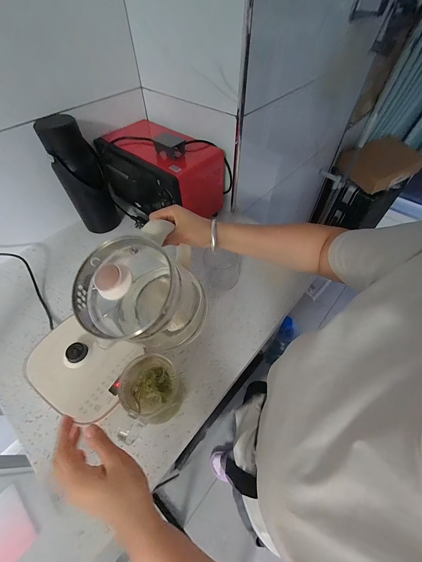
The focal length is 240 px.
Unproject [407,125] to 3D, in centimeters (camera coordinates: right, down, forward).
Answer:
(123.2, -97.7, 148.1)

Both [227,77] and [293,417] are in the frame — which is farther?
[227,77]

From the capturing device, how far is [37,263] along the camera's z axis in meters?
0.65

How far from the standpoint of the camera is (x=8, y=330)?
1.759 ft

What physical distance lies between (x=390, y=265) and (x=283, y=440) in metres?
0.21

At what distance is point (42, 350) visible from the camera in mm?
477

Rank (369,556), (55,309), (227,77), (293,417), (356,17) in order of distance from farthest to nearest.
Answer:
(356,17), (55,309), (227,77), (293,417), (369,556)

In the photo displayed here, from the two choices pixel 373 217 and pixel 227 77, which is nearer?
pixel 227 77

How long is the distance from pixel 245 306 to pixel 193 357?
17.4 cm

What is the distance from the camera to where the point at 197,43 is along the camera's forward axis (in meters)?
0.51

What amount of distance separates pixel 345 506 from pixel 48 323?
61.2cm

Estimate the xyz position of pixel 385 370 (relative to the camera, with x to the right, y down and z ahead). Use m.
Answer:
(0.143, 0.074, 0.194)

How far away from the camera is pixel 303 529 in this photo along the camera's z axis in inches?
7.54

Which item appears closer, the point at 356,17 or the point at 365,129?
the point at 356,17

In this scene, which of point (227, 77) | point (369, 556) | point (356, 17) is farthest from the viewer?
point (356, 17)

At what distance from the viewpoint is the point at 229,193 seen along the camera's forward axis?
0.73m

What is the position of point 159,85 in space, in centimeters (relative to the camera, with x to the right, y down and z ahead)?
(-14.3, -54.3, 65.4)

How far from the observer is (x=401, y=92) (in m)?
1.29

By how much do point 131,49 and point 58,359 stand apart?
82.1 centimetres

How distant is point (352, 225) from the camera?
1584mm

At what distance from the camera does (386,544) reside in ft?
0.48

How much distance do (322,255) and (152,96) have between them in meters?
0.69

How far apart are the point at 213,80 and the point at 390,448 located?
694 mm
